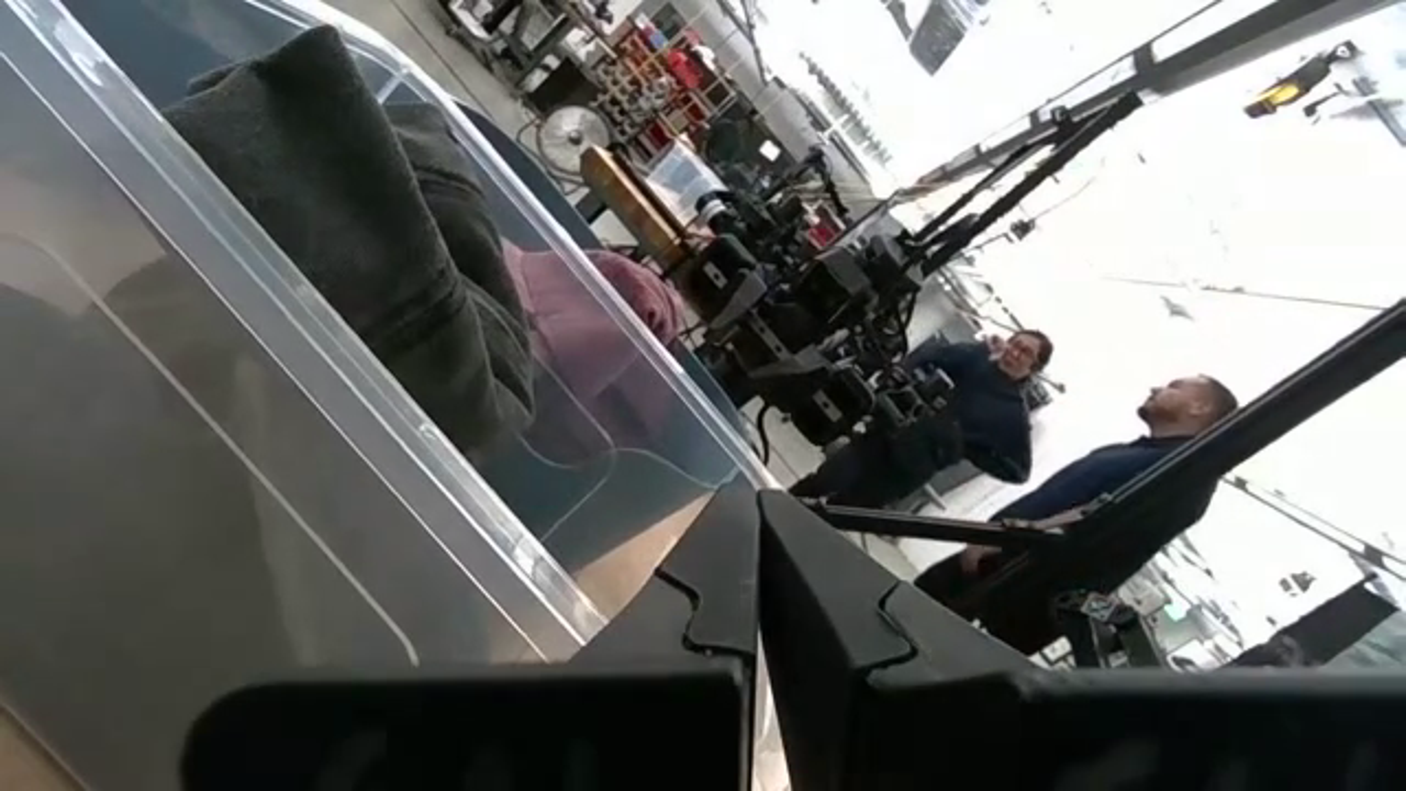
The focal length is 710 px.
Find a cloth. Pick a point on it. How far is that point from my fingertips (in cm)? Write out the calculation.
Where the fingertips would meet: pixel (773, 526), depth ≈ 11.0 cm
Cloth: pixel (354, 185), depth ≈ 18.9 cm
Ahead = object depth − fingertip depth = 18.9 − 11.0 = 7.9 cm
Right of the fingertips ≈ -10.4 cm
Down from the fingertips ≈ -7.7 cm
Straight-line distance = √(ahead² + right² + down²) = √(7.9² + (-10.4)² + (-7.7)²) = 15.2 cm
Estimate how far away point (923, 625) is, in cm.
6.6
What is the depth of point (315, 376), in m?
0.150
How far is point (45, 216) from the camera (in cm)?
13.6
